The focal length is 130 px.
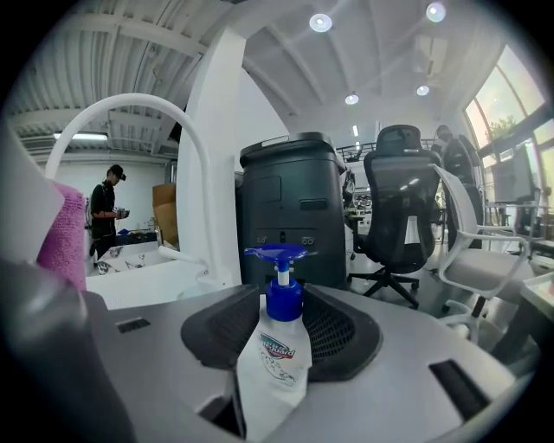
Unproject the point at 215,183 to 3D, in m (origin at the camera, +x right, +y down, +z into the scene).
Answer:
(-0.287, -0.169, 0.559)

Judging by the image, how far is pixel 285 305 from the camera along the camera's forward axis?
0.09 meters

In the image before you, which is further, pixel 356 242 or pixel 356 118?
pixel 356 118

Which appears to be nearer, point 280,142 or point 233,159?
point 280,142

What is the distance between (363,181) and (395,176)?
196.52 inches

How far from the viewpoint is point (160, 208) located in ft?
3.92

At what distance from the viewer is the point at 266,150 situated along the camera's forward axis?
0.57m

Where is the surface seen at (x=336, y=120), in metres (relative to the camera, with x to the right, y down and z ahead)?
(2.451, -4.162, 4.398)

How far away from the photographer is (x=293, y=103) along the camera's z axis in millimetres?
4521

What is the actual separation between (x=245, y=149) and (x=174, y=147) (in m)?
3.02

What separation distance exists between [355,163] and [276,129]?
12.332ft

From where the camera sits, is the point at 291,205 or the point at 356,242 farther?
the point at 356,242

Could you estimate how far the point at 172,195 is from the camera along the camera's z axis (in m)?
1.24

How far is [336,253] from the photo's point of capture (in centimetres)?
55.9

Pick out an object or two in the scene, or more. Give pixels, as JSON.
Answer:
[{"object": "soap dispenser", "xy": [278, 346]}]

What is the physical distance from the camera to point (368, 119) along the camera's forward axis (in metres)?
3.82

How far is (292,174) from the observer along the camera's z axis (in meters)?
0.58

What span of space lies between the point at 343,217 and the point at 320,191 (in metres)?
0.17
